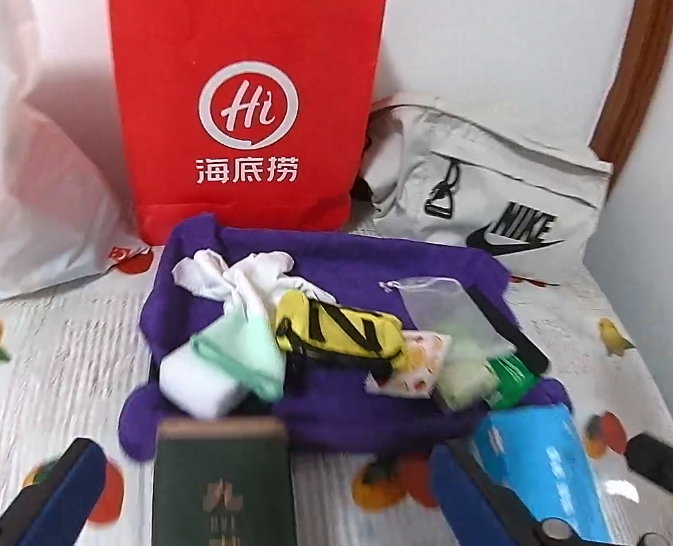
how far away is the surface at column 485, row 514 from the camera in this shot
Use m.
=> About 0.078 m from the camera.
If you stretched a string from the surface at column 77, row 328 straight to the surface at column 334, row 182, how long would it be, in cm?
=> That's roughly 28.7 cm.
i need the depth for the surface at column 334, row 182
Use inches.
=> About 16.3 in from the camera.
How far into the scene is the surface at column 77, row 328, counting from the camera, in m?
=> It's 0.312 m away.
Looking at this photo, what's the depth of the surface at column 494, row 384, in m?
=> The depth is 0.324 m.
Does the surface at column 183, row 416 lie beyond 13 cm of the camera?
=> Yep
